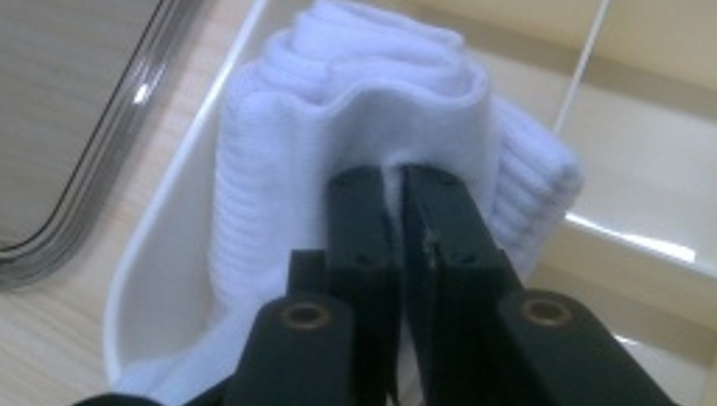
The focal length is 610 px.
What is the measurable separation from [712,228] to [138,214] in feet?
0.538

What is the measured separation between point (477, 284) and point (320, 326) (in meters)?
0.020

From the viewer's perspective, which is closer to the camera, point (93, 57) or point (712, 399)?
point (712, 399)

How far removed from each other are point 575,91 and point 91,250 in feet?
0.507

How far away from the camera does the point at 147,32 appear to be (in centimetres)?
20.5

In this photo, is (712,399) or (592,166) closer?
(712,399)

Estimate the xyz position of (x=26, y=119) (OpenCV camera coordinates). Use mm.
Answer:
(-116, -29, 206)

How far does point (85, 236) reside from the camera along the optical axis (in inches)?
7.55

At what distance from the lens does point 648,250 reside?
4.67 inches

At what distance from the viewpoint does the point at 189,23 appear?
0.667ft

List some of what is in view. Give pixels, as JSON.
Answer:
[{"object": "rolled white sock", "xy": [359, 93]}]

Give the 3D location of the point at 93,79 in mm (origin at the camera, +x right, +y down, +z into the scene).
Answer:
(-92, -43, 205)

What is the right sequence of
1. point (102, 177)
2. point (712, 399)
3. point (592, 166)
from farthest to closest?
point (102, 177) → point (592, 166) → point (712, 399)

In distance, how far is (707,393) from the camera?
147mm

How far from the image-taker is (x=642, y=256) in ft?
0.396

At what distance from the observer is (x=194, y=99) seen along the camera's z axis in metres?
0.198

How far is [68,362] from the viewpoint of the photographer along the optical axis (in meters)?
0.187

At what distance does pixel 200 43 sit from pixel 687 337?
16.6cm
